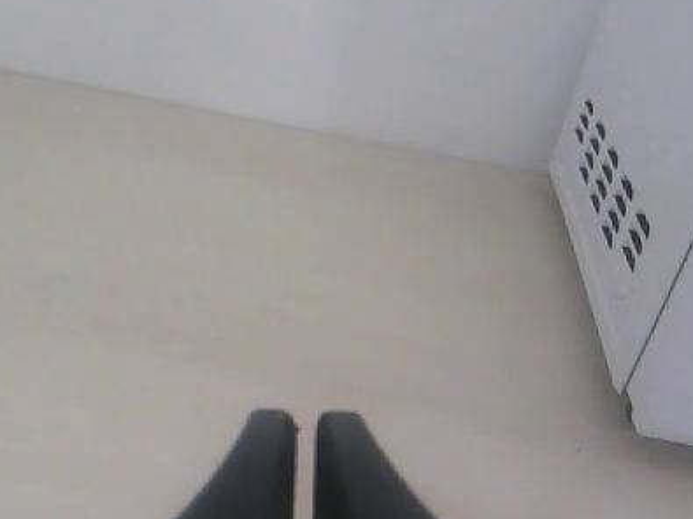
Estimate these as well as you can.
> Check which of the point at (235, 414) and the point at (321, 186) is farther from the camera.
The point at (321, 186)
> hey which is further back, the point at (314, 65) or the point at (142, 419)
The point at (314, 65)
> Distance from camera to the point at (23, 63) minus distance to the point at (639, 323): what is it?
23.9 centimeters
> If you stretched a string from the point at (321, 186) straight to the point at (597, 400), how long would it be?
24.8 centimeters
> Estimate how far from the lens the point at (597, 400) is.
44.9 centimeters
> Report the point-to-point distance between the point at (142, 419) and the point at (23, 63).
38.6 centimeters
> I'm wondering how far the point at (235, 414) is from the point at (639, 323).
19.7 centimeters
